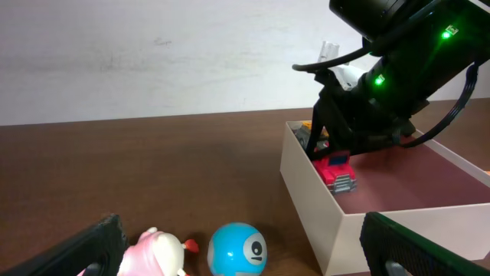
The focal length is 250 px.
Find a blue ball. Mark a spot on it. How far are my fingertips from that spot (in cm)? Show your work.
Where the fingertips would meet: pixel (243, 226), depth ≈ 9.5 cm
Blue ball: pixel (237, 250), depth ≈ 22.5 cm
Ahead = object depth - fingertip depth = 22.5 - 9.5 = 13.0 cm
Right of the fingertips ≈ -0.6 cm
Down from the fingertips ≈ 6.8 cm
Total distance = √(ahead² + right² + down²) = √(13.0² + (-0.6)² + 6.8²) = 14.7 cm
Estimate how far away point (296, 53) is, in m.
0.602
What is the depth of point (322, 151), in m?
0.315
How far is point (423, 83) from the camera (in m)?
0.208
